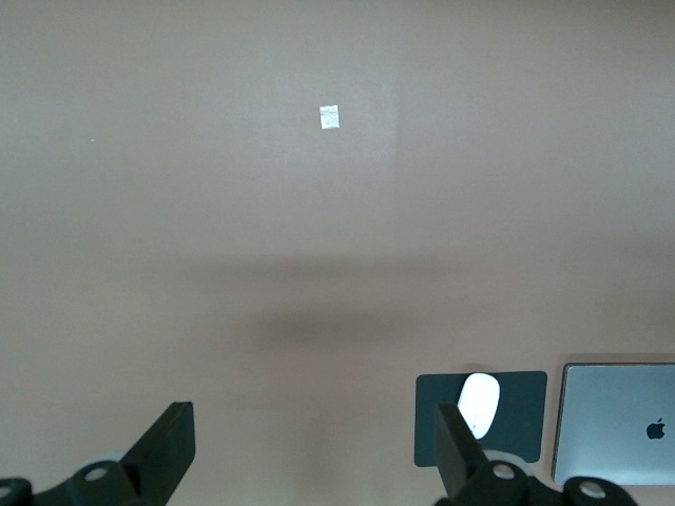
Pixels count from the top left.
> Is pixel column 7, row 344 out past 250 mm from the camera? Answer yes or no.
Yes.
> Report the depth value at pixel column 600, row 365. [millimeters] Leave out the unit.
630
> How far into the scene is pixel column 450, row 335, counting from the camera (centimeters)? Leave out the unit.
61.9
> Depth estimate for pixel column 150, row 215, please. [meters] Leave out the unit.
0.572
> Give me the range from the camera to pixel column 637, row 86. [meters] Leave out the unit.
0.552
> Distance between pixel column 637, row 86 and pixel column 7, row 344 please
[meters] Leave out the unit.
0.973
